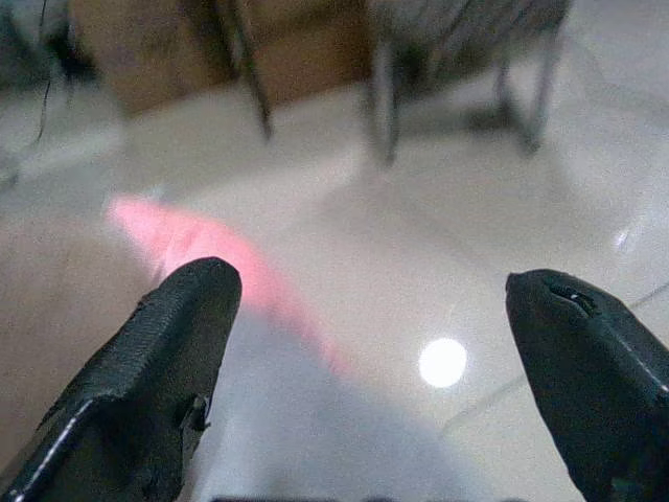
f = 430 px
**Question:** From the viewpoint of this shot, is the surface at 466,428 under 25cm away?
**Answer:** No.

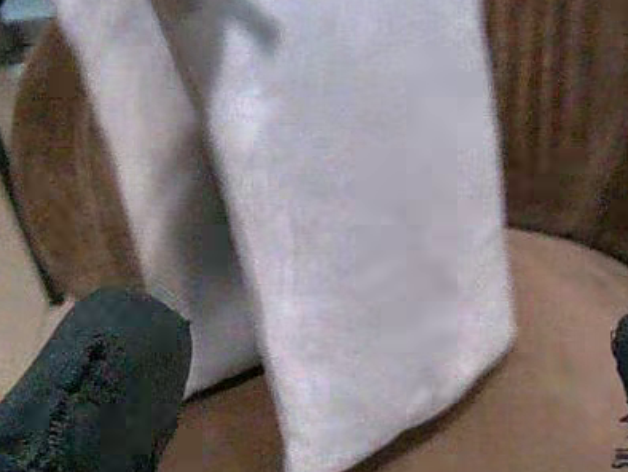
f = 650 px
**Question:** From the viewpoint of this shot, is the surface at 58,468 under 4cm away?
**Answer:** No.

